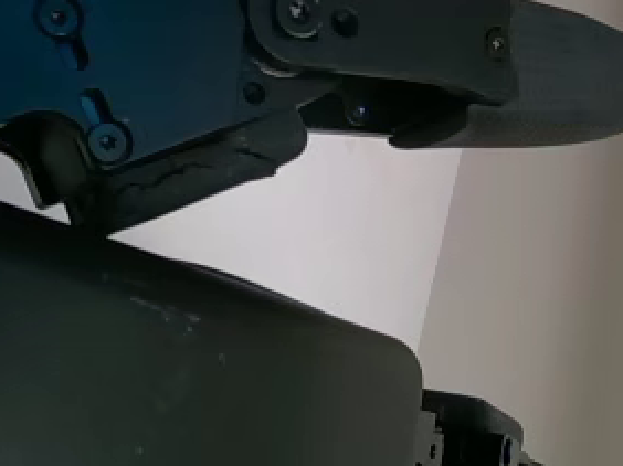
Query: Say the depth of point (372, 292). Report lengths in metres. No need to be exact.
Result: Somewhere near 0.54 m.
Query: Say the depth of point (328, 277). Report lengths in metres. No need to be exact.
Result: Somewhere near 0.48 m.
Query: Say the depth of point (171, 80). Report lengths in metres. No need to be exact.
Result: Somewhere near 0.08 m.
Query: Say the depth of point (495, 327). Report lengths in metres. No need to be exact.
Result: Somewhere near 0.64 m.
